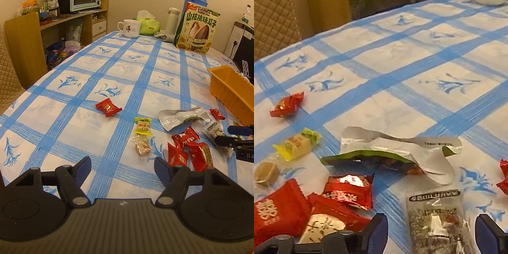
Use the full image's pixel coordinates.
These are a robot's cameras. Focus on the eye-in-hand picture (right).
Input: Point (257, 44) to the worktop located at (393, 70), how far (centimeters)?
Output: The Euclidean distance from point (257, 44) to the worktop located at (393, 70) measures 84.6 centimeters.
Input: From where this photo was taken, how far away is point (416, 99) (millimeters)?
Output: The camera sees point (416, 99) at a depth of 322 millimeters.
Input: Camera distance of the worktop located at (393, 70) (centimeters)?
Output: From where the picture was taken, the worktop located at (393, 70) is about 38.4 centimeters away.
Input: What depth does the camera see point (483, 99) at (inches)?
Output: The distance from the camera to point (483, 99) is 12.1 inches.
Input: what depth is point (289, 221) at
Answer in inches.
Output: Relative to the camera, point (289, 221) sits at a depth of 7.8 inches.
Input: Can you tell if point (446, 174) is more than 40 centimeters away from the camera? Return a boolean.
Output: false
